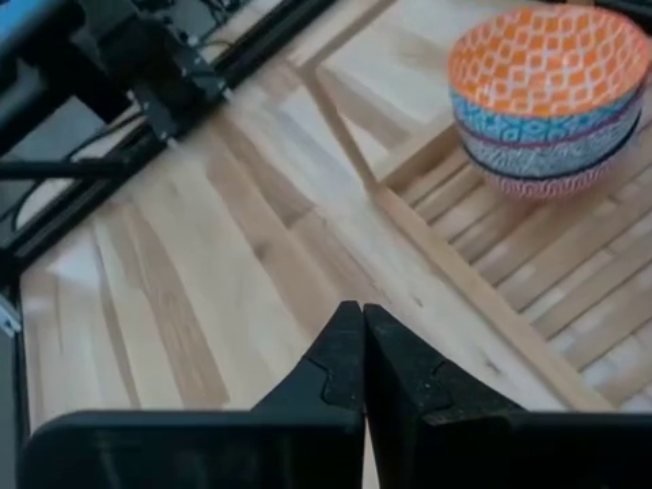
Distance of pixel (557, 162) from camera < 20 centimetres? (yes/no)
No
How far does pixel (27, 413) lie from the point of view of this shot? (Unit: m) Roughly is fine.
Roughly 0.50 metres from the viewpoint.
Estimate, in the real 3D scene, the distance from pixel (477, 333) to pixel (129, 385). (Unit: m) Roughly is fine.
Approximately 0.35 metres.
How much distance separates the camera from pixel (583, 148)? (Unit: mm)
Estimated at 289 millimetres.
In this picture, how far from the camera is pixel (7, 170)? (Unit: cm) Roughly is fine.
58 centimetres from the camera.
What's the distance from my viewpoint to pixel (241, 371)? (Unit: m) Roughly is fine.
0.40 metres.
